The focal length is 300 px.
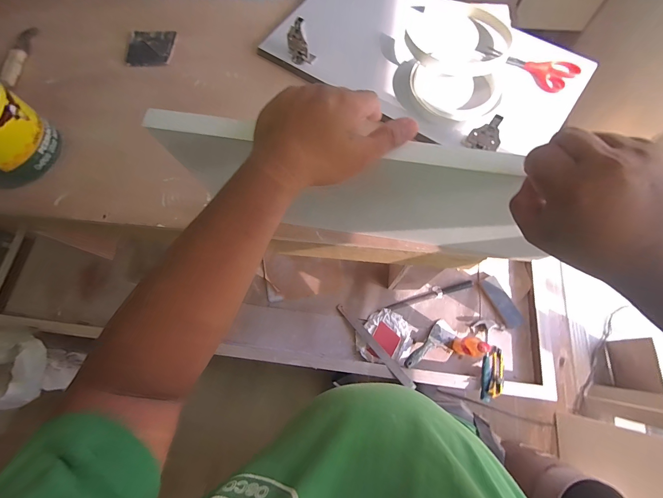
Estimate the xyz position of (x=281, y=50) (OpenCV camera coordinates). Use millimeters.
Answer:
(-106, -423, 635)

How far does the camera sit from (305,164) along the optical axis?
247mm

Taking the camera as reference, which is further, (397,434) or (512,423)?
(512,423)

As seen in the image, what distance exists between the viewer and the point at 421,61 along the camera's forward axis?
0.583 m

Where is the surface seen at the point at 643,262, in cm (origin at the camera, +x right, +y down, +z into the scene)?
(20.5, 0.9, 19.6)

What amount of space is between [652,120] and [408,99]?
111.7 cm

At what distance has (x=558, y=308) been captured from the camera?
4.331ft

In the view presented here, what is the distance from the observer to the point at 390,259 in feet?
1.881

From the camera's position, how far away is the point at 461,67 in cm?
59.1

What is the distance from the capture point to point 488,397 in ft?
2.795

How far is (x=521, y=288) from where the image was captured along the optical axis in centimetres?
98.9

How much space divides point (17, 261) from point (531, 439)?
203.1 cm

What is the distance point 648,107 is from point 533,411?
4.013 ft

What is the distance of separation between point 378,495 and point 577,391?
4.720 ft

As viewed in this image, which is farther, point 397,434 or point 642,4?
point 642,4

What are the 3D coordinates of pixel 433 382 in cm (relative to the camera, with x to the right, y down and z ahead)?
(30.6, 40.1, 89.7)

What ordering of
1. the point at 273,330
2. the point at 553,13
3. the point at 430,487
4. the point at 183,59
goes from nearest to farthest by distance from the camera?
the point at 430,487, the point at 183,59, the point at 273,330, the point at 553,13

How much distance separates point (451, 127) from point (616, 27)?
1427mm

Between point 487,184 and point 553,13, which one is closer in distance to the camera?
point 487,184

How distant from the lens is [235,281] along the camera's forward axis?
0.271 metres

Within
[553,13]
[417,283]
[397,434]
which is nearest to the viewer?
[397,434]

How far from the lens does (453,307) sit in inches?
39.37

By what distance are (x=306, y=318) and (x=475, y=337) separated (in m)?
0.553
